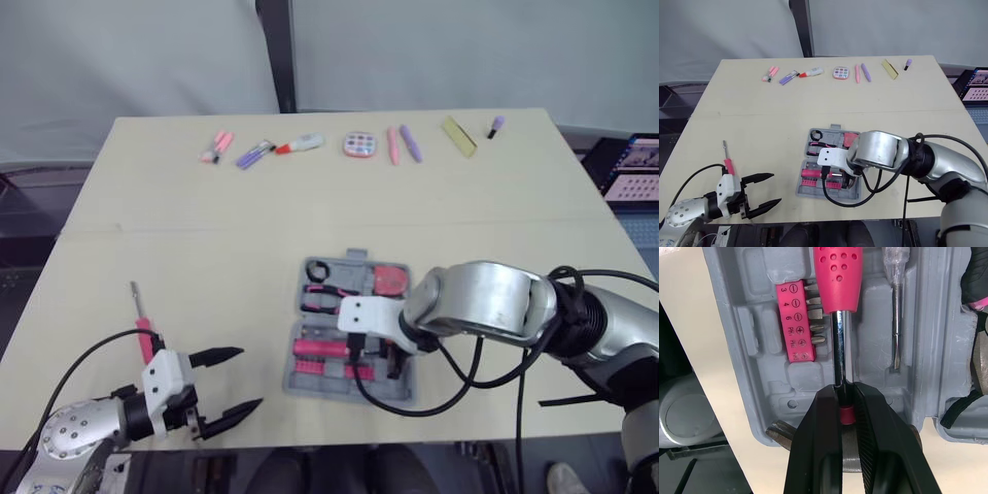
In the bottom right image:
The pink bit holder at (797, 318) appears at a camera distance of 4.7 inches.
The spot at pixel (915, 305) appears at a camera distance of 4.5 inches.
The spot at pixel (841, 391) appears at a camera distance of 3.9 inches.
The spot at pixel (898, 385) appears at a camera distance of 5.3 inches.
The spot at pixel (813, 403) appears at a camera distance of 3.2 inches.
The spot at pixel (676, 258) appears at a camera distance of 5.0 inches.
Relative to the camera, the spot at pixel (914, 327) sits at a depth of 4.6 inches.
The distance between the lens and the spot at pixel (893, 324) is 4.7 inches.
